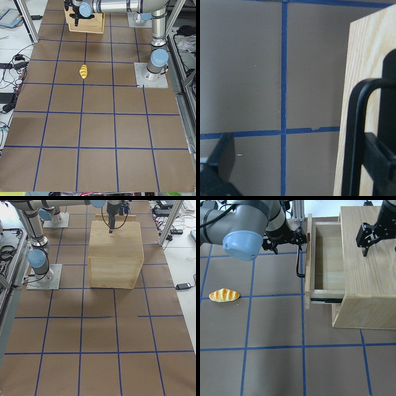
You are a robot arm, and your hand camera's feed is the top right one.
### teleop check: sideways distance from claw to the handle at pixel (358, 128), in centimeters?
Right: 3.9 cm

